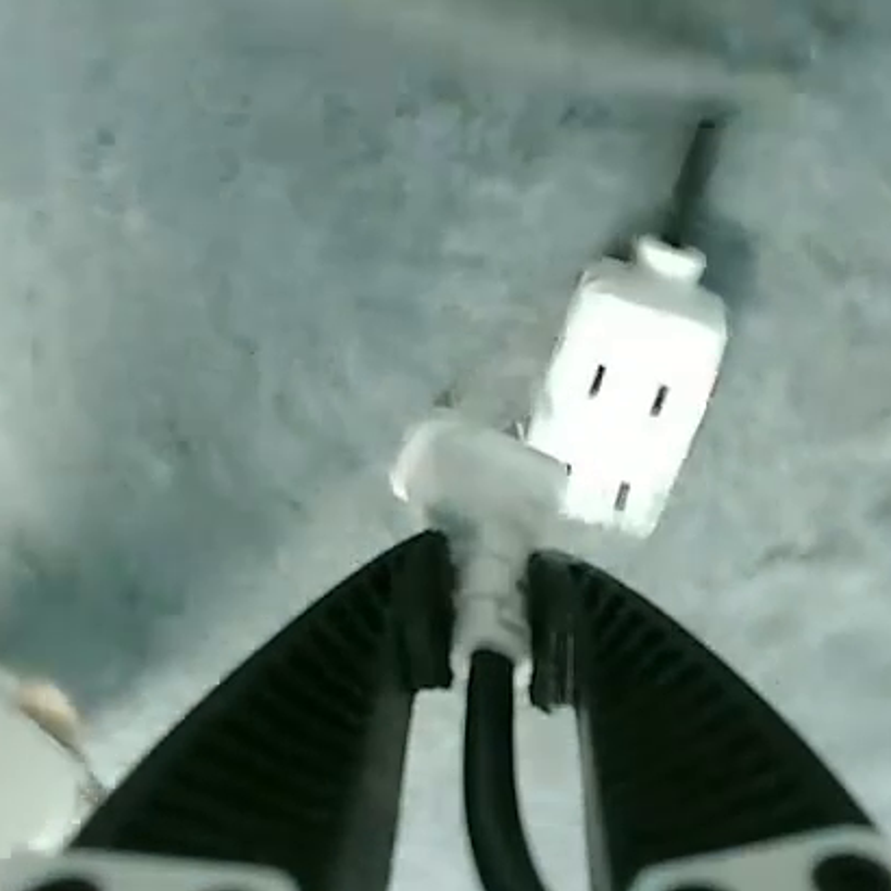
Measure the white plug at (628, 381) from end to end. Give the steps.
True size ≈ 5.6 cm
Edge pixels: (578, 518), (678, 249)
Apparent size = √((678 - 578)² + (518 - 249)²) = 287 px
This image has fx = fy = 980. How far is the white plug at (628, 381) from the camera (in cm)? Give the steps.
Distance = focal length × true size / apparent size = 980 × 5.6 / 287 = 19.1 cm
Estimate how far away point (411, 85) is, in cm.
17.7
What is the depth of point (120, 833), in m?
0.078
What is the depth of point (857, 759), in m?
0.246
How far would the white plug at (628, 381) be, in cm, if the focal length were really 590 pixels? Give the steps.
Distance = focal length × true size / apparent size = 590 × 5.6 / 287 = 11.5 cm
